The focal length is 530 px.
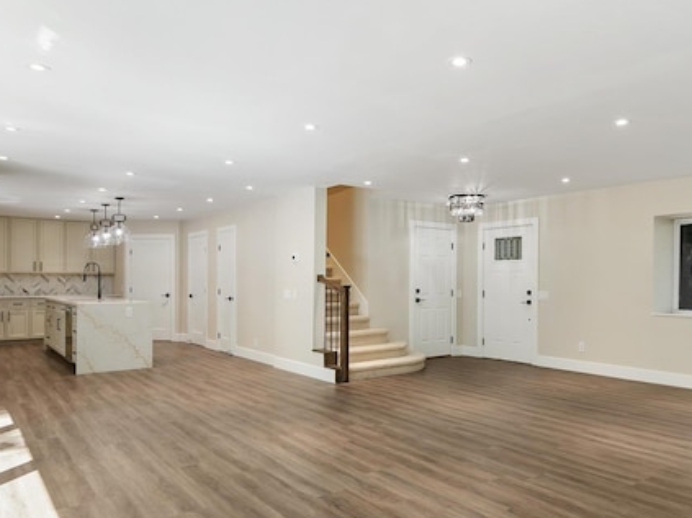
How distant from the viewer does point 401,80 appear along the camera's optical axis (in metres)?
3.45

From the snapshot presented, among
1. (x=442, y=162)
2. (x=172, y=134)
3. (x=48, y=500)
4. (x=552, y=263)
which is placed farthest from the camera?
(x=552, y=263)

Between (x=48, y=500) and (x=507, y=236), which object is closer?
(x=48, y=500)

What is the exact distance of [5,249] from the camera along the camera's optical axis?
11.0 meters

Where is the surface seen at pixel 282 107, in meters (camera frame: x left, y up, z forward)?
(0.47, 1.12, 4.02)

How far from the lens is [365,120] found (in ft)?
14.1

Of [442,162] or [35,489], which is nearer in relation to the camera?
[35,489]

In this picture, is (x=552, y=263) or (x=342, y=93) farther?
(x=552, y=263)

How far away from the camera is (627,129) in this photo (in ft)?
14.6

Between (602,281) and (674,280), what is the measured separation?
2.89ft

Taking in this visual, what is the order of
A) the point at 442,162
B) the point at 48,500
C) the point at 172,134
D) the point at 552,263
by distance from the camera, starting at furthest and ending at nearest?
the point at 552,263, the point at 442,162, the point at 172,134, the point at 48,500

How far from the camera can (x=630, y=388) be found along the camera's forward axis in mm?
6396

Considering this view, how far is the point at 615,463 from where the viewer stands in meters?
3.78

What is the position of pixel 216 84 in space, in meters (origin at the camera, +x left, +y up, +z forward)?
(0.84, 1.14, 3.58)

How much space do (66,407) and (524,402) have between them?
488cm

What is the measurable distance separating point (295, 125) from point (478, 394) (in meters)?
3.72

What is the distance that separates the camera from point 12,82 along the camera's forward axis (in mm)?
3619

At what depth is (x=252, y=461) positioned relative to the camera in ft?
12.8

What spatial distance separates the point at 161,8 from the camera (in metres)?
2.61

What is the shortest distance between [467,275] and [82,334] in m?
6.10

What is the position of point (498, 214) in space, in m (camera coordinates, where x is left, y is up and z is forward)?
(-2.55, 0.73, 8.84)

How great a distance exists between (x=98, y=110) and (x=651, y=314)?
6632 mm

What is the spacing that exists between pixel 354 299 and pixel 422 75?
5.71m
